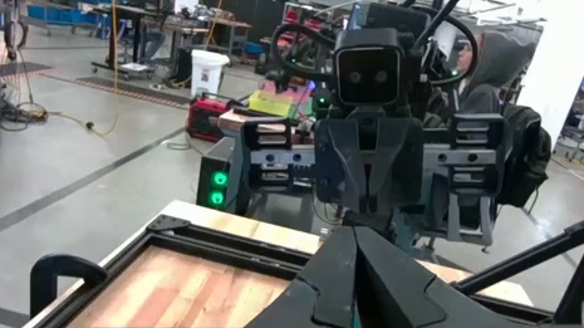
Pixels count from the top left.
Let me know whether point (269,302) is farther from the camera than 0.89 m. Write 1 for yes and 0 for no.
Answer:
0
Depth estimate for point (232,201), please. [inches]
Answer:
It's about 86.8 in away.
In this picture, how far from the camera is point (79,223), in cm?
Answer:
Approximately 240.0 cm.
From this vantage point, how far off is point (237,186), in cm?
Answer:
Depth: 215.8 cm.
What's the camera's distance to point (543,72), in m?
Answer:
Approximately 4.399 m.
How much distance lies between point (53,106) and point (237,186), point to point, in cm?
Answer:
The distance is about 303.8 cm.
